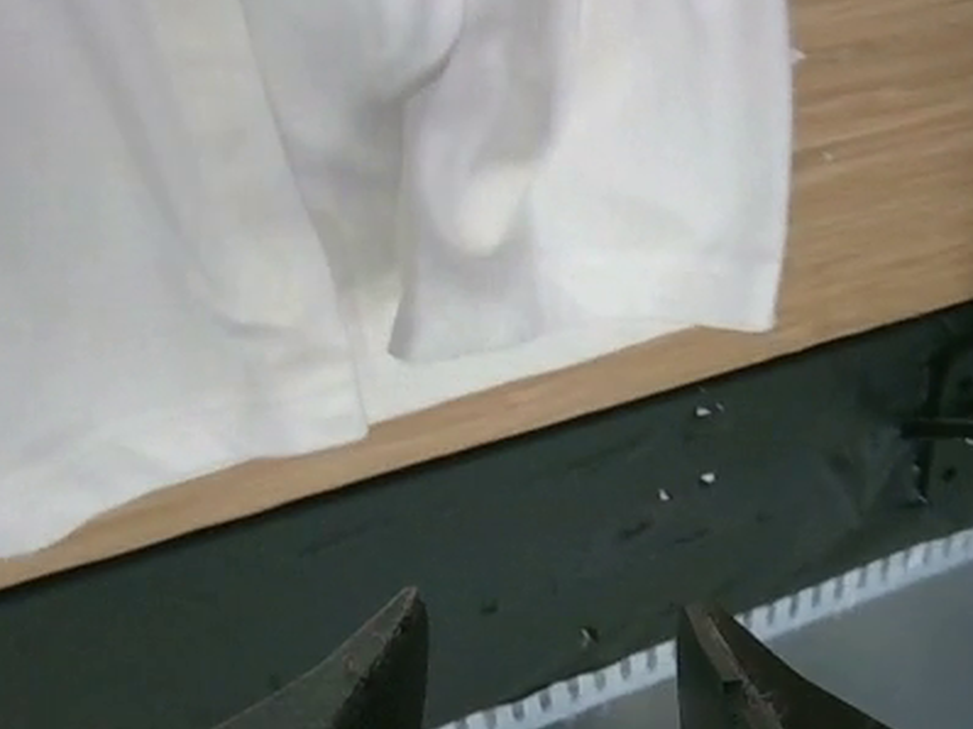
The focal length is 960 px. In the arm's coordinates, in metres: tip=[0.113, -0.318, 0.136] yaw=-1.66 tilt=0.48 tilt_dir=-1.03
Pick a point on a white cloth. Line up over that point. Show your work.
White cloth: at (177, 194)
Where the gripper would land: (393, 357)
Error right in the image ≈ -0.038 m
Error up in the image ≈ 0.033 m
Image right, in the arm's axes = (cos(yaw), sin(yaw)) = (cos(-1.66), sin(-1.66)) = (-0.089, -0.996)
Image up, in the arm's axes = (-sin(yaw), cos(yaw)) = (0.996, -0.089)
Move = error right · image right + error up · image up = -0.038 · (-0.089, -0.996) + 0.033 · (0.996, -0.089) = (0.036, 0.035) m
Goal = tip + move = (0.113, -0.318) + (0.036, 0.035) = (0.149, -0.283) m
Distance to move = √(0.036² + 0.035²) = 0.050 m
Lined up to begin with (within 0.02 m)? 0.050 ≥ 0.02, so no
